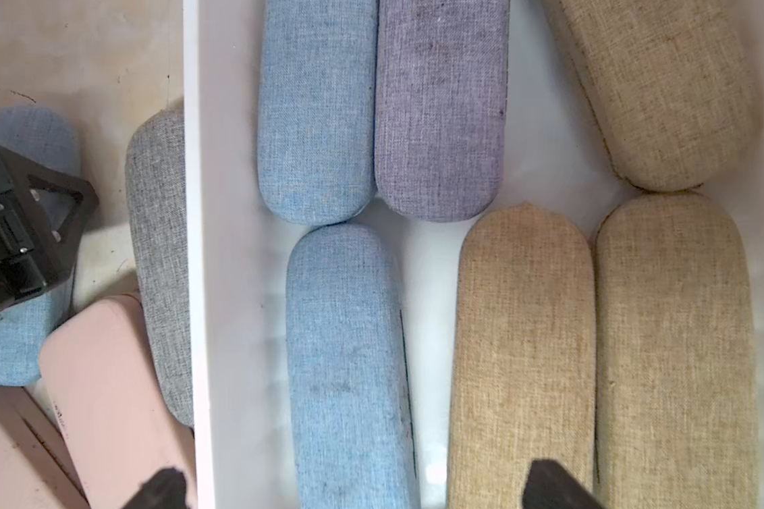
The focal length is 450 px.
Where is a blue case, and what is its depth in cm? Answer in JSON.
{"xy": [351, 408], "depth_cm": 21.5}
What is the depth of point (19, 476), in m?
0.267
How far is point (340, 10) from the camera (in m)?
0.226
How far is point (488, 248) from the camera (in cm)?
20.5
